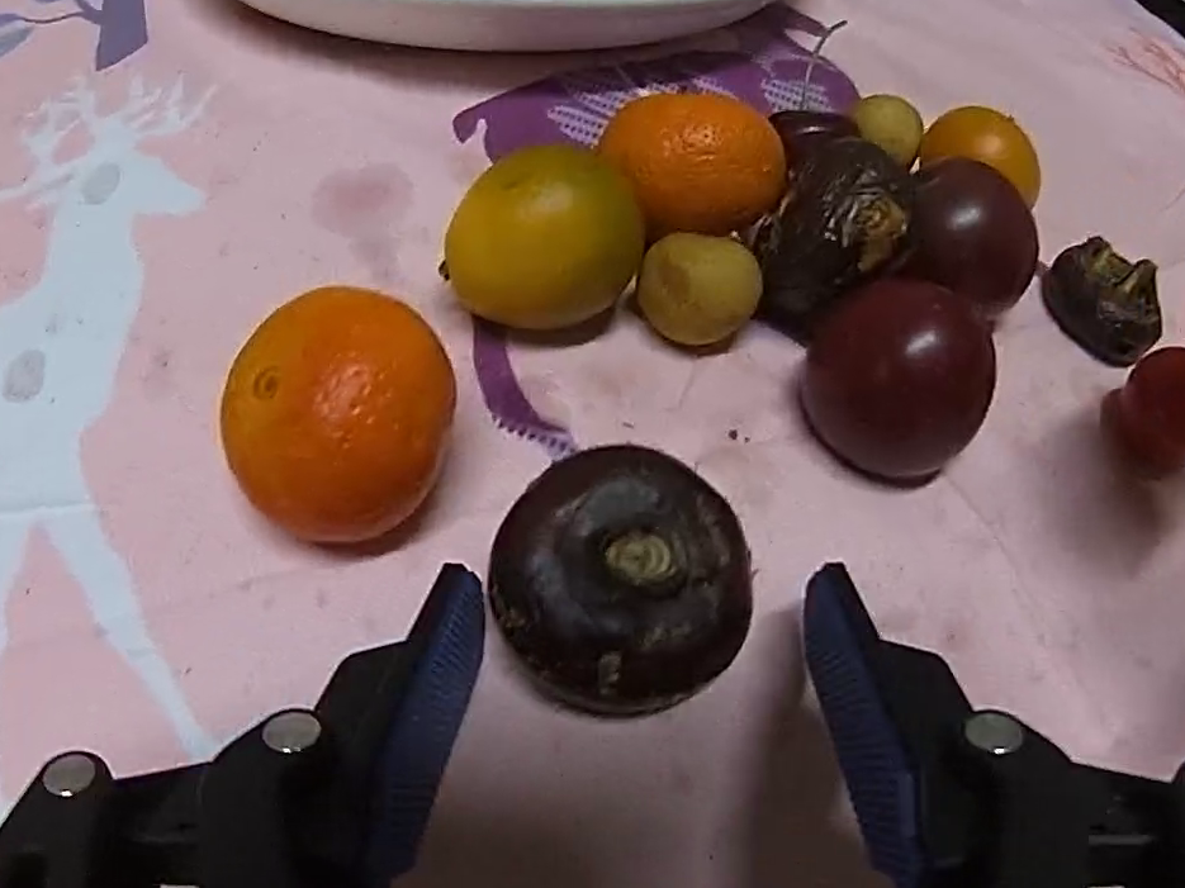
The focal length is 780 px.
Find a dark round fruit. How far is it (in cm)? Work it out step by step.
Location: (622, 566)
Edge pixels: (562, 461), (681, 699)
Size in pixels = √((681 − 562)² + (699 − 461)²) = 266 px
Physical size ≈ 4.2 cm
Distance = focal length × physical size / size in pixels = 780 × 4.2 / 266 = 12.3 cm
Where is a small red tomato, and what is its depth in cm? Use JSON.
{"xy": [1164, 418], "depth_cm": 15.7}
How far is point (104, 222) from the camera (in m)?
0.166
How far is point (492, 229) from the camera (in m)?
0.146
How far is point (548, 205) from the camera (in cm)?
14.7
